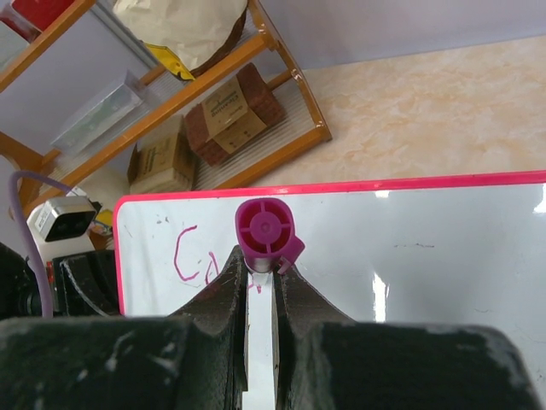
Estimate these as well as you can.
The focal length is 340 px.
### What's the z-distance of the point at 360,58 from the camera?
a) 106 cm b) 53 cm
b

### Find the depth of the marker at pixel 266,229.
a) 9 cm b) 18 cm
a

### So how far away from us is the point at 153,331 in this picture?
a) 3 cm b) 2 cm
a

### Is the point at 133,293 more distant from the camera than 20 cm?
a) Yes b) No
a

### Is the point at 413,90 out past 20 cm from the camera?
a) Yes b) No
a

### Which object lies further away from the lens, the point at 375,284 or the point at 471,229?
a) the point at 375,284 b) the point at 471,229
a

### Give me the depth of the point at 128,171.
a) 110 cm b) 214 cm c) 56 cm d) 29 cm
c

